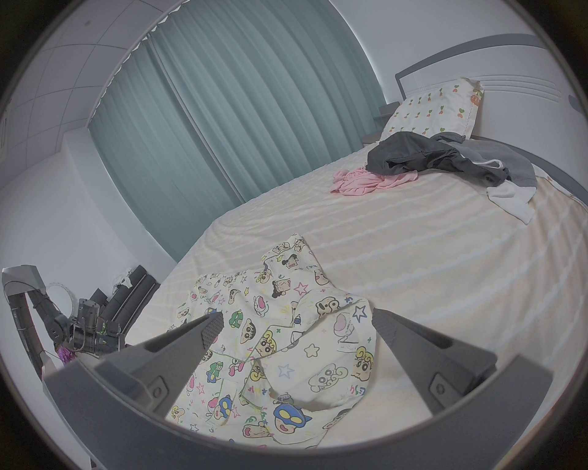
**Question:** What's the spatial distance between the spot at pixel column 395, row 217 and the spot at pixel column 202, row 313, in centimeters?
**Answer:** 59.4 centimeters

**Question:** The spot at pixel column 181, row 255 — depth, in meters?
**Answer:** 2.125 meters

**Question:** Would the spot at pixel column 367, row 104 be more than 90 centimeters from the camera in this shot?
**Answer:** yes

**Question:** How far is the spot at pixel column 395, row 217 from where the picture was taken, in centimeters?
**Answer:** 35.2 centimeters

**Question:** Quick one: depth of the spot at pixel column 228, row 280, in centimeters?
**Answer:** 48.8 centimeters

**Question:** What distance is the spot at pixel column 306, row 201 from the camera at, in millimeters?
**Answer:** 712 millimeters

